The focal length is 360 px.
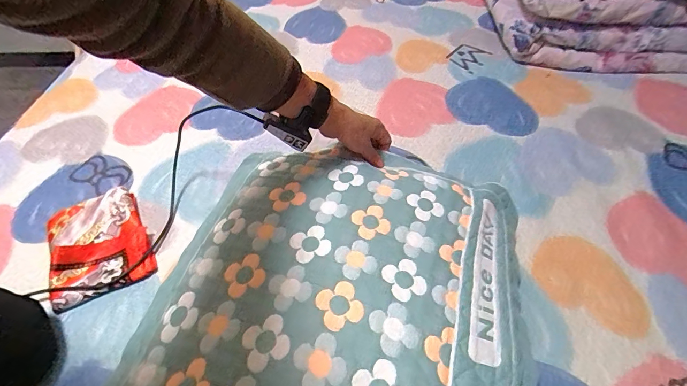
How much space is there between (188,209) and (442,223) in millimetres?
403

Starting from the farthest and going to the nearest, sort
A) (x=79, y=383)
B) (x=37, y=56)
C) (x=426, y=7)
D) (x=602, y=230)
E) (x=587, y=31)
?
(x=37, y=56) → (x=426, y=7) → (x=587, y=31) → (x=602, y=230) → (x=79, y=383)

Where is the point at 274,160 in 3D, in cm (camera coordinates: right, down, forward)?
(-10.8, -5.1, 56.2)

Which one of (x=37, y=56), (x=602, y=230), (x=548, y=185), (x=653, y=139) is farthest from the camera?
(x=37, y=56)

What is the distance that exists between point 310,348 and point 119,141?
0.589 m

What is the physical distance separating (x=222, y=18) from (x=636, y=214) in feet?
2.147

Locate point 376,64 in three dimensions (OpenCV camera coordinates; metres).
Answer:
(0.080, -0.305, 0.859)

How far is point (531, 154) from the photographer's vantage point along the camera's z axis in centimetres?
66.3

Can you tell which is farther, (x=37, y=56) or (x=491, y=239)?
(x=37, y=56)

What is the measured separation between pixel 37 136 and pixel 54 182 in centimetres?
13.9

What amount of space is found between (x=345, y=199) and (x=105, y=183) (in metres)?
0.444

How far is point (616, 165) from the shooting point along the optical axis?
64.8 centimetres

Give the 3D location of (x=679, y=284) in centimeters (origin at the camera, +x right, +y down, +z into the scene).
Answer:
(47.1, 12.8, 50.5)

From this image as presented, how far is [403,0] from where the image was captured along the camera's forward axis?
3.688 feet

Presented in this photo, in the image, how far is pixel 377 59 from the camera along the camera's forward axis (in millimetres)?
864

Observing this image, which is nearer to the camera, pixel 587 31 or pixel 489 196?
pixel 489 196

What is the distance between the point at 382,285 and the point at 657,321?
377mm

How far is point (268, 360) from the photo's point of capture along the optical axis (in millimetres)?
335

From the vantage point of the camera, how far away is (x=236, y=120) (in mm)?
704

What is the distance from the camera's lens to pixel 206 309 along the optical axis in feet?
1.275

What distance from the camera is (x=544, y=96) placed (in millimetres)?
801

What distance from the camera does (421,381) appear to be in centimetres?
32.4

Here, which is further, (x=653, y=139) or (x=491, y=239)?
(x=653, y=139)
